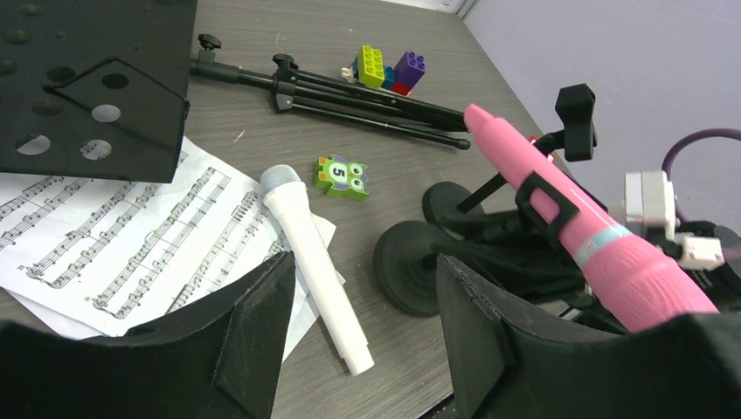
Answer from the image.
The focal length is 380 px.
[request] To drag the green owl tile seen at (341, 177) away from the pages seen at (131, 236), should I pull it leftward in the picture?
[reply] no
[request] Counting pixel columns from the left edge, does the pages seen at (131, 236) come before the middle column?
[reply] yes
